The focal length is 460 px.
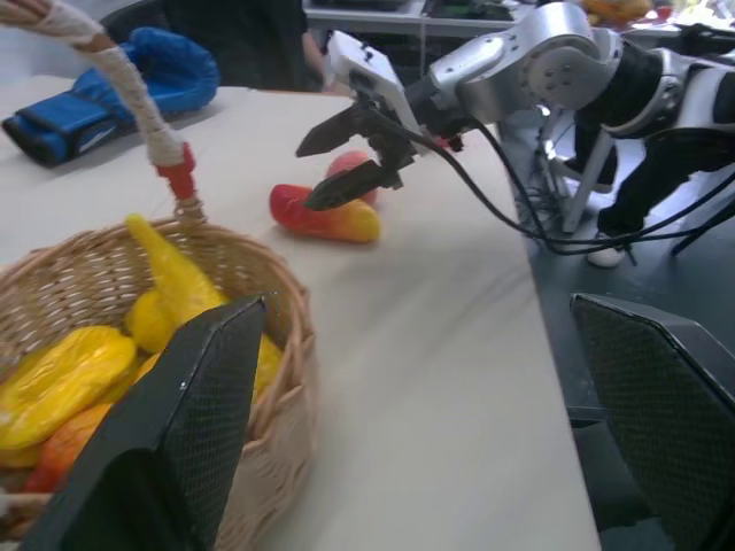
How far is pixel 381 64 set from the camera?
332 mm

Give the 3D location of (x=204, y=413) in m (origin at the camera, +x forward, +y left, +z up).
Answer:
(0.067, 0.024, -0.020)

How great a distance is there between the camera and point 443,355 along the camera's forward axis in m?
0.36

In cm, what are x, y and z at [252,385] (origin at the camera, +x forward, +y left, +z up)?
(9.3, 2.3, -2.2)

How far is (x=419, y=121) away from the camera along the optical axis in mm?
357

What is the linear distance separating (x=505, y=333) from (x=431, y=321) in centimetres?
6.3

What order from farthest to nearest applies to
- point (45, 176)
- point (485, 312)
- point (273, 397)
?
point (45, 176) > point (485, 312) > point (273, 397)

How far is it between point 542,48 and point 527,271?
202mm

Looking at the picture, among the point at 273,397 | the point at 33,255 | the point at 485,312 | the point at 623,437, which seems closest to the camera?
the point at 623,437

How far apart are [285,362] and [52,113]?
624 millimetres

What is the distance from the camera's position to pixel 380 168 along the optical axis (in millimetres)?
368

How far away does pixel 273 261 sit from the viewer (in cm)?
28.9

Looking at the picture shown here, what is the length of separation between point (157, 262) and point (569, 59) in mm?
309

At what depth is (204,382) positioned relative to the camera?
2.66 inches

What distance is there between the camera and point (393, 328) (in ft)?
1.25

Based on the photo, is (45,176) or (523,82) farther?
(45,176)

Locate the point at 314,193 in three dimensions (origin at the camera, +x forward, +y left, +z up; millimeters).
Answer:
(387, 42, 72)

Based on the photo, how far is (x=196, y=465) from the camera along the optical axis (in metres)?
0.06

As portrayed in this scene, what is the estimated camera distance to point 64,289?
0.30 meters

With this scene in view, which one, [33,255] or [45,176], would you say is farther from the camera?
[45,176]

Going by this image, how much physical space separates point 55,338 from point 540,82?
0.38m

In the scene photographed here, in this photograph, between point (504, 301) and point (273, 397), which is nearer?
point (273, 397)

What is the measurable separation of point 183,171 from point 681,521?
10.87 inches
